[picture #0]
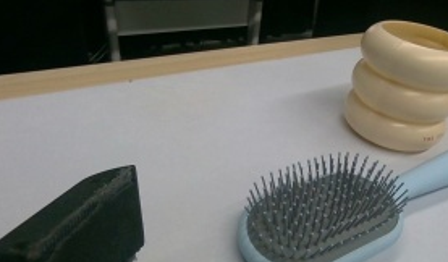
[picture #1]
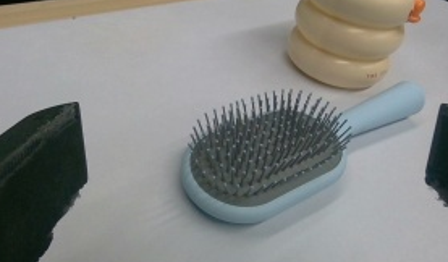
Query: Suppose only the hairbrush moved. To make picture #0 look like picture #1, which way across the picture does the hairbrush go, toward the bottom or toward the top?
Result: toward the top
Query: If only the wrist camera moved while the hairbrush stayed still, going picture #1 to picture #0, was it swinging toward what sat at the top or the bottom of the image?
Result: the top
